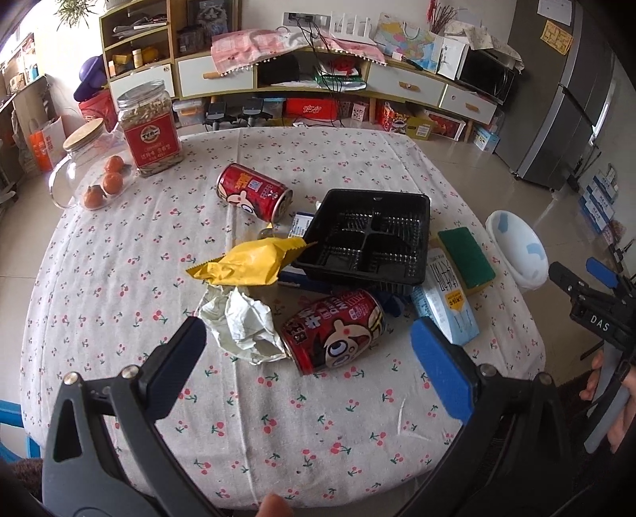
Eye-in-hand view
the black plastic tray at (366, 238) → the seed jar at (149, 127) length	35 cm
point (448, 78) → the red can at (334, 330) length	156 cm
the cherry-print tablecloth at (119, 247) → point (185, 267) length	11 cm
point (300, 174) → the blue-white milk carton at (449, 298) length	27 cm
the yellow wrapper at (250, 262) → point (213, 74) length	111 cm
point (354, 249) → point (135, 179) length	38 cm
